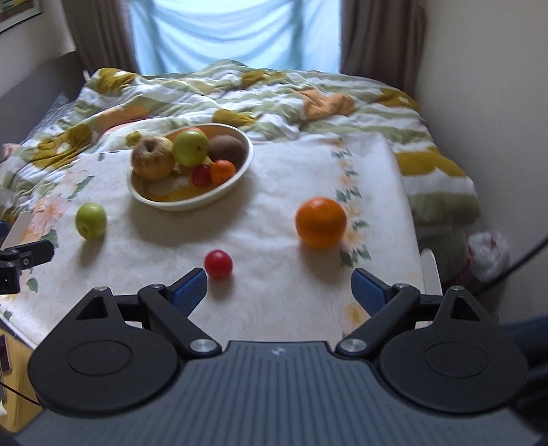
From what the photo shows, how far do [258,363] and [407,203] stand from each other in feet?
1.021

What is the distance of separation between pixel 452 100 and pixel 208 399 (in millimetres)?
1123

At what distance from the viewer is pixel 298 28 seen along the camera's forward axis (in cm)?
118.5

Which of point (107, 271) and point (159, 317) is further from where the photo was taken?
point (107, 271)

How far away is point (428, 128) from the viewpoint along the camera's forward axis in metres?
1.004

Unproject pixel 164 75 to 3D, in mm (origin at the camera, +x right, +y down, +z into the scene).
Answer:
(-649, -779, 1217)

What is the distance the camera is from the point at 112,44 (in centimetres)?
105.2

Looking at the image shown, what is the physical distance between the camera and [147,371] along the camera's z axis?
0.043m

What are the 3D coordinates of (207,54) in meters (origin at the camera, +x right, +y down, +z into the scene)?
(-0.428, -0.961, 1.318)

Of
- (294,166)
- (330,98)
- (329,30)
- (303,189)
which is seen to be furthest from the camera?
(329,30)

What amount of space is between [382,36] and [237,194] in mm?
1272

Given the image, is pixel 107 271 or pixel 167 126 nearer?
pixel 107 271

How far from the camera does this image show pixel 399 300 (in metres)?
0.078

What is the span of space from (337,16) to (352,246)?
1430mm

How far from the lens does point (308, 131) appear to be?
0.790 m

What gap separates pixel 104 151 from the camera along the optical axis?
2.385ft

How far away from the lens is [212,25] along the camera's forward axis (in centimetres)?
118.3
